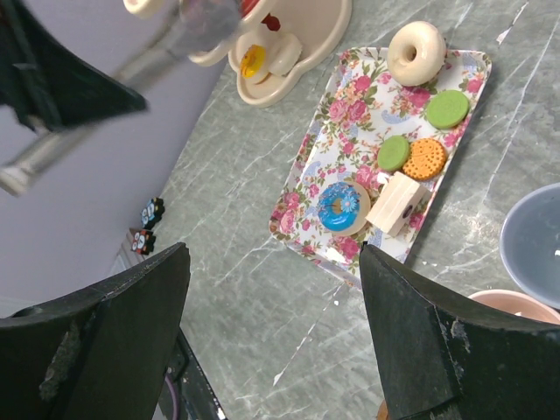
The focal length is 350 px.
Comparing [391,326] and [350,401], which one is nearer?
[391,326]

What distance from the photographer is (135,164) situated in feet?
2.54

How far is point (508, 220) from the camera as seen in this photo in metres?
0.25

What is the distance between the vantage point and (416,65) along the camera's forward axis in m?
0.39

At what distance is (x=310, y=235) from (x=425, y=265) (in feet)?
0.53

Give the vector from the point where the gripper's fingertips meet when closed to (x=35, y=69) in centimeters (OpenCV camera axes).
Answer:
(-18.7, -12.4, 11.1)

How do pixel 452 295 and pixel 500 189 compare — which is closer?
pixel 452 295

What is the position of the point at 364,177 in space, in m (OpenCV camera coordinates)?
(0.100, -0.040, 0.441)

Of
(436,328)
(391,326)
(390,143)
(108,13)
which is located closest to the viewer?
(436,328)

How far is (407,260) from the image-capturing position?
0.39 m

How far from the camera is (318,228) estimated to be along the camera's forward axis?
1.553ft

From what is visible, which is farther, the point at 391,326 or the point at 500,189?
the point at 500,189

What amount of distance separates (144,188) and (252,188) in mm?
362

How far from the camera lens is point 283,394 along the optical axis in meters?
0.46

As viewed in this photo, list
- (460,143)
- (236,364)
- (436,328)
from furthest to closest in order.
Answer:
(236,364)
(460,143)
(436,328)

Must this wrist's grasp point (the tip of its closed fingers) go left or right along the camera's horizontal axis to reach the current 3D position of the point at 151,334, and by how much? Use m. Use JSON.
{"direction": "left", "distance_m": 0.037}

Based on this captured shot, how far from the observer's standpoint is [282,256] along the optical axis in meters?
0.51

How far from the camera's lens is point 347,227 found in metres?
0.41

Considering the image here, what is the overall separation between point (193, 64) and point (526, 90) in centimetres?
62.2

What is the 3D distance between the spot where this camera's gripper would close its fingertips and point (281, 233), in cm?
36.4

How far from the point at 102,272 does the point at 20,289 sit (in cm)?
16.8

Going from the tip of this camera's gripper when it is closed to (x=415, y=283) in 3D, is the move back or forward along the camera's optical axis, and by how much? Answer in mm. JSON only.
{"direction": "back", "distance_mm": 52}

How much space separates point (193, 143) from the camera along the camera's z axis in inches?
29.38

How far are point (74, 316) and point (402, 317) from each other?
0.261ft

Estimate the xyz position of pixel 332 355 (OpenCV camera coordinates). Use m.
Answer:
(0.056, 0.181, 0.421)

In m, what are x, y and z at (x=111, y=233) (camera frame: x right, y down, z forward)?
(-0.423, 0.061, 0.828)

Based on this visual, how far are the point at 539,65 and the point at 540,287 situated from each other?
0.24 metres
